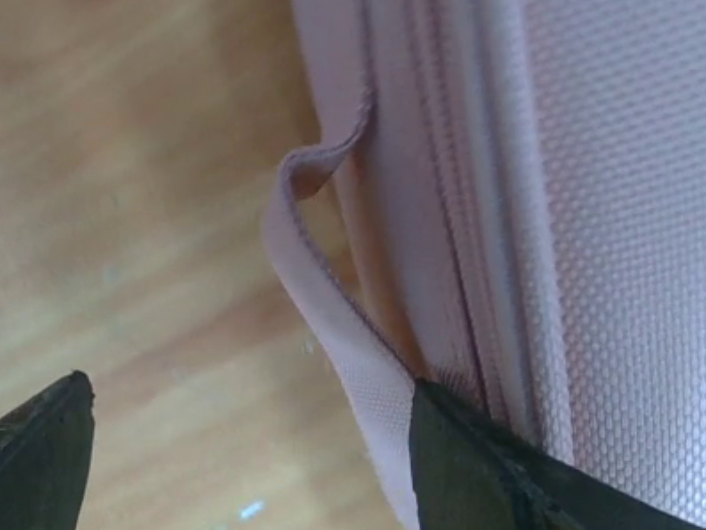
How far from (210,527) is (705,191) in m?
0.160

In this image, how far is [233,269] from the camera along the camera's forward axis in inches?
7.69

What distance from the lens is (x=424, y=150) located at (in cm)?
13.7

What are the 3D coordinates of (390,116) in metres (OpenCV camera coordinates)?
(0.006, -0.027, 0.145)

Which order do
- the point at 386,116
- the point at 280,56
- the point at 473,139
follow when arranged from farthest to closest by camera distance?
the point at 280,56, the point at 386,116, the point at 473,139

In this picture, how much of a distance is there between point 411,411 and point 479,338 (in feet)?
0.073

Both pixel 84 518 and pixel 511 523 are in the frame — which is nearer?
pixel 511 523

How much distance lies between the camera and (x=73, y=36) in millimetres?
168

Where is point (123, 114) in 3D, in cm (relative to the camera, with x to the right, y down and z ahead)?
(-5.4, -3.5, 17.6)

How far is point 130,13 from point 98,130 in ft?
0.090

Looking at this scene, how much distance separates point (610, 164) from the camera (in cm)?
12.5

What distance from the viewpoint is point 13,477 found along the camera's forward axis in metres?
0.093

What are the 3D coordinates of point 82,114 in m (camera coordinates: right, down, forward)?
(-0.063, -0.035, 0.174)

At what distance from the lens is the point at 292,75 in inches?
7.18

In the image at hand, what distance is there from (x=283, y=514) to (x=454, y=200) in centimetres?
13.1

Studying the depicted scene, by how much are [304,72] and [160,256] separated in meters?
0.057

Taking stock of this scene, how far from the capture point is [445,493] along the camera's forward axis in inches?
4.86

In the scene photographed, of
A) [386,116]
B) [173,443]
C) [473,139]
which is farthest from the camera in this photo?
[173,443]

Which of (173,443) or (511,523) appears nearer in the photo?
(511,523)

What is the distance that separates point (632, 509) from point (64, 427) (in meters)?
0.084

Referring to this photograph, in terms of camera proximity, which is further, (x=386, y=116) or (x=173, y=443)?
(x=173, y=443)

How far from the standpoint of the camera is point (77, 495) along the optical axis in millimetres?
127

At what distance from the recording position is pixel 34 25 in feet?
0.542
